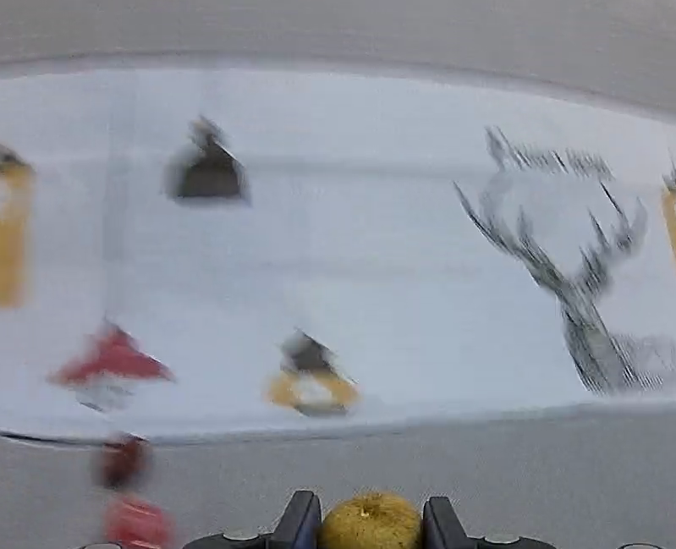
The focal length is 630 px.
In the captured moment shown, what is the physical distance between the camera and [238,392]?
40.7cm

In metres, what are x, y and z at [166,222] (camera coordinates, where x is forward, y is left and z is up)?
(0.461, 0.128, 0.041)

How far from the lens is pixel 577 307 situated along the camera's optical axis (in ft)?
1.639

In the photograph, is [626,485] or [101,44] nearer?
[626,485]

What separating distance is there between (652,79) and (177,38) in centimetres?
47.1

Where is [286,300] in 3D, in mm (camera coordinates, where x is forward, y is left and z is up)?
(459, 37, -19)

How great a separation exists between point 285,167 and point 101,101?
0.521ft

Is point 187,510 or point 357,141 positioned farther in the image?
point 357,141

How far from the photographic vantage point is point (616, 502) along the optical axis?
320mm

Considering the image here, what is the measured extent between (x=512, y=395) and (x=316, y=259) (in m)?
0.176

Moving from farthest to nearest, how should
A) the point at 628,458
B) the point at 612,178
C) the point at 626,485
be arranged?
the point at 612,178, the point at 628,458, the point at 626,485

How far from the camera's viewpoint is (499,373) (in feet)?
1.495

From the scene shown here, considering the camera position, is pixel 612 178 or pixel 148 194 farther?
pixel 612 178

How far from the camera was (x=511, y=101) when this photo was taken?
1.784 ft

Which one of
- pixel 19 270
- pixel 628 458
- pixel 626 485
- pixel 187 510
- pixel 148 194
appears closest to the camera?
pixel 187 510

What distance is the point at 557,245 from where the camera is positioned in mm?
519

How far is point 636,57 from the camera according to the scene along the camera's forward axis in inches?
23.29

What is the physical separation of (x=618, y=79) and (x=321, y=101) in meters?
0.309

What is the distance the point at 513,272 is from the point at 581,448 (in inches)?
6.69

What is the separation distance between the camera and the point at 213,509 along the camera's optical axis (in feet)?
0.984

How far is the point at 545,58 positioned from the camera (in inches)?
22.06

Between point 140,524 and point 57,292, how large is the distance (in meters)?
0.229

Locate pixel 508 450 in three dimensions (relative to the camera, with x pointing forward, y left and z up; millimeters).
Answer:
(370, -105, -107)
